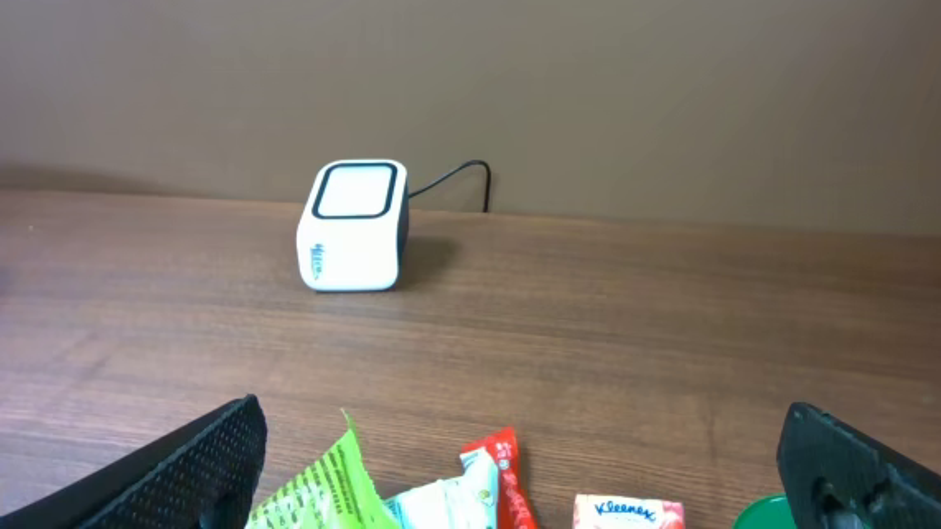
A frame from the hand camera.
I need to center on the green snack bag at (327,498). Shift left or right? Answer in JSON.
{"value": "left"}

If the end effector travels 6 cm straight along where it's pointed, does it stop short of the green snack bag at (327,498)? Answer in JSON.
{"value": true}

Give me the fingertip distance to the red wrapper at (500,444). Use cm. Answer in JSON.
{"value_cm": 22.5}

